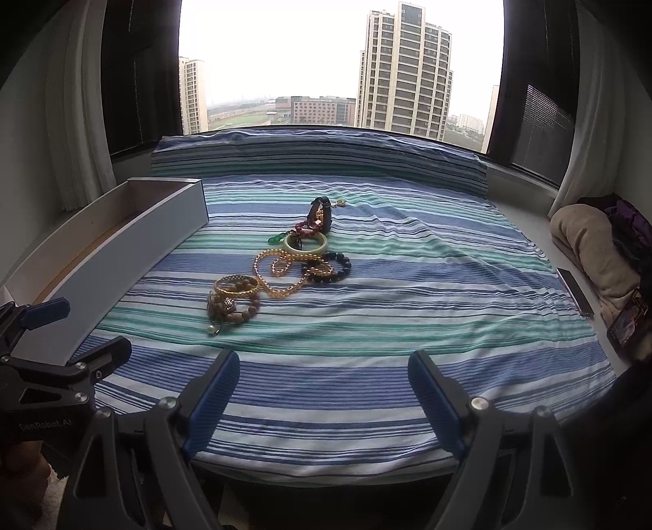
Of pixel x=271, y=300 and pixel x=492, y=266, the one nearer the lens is pixel x=271, y=300.
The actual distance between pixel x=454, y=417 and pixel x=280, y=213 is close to 20.8in.
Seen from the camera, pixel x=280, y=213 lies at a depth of 21.1in.
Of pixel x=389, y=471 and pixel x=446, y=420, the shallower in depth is pixel x=446, y=420.
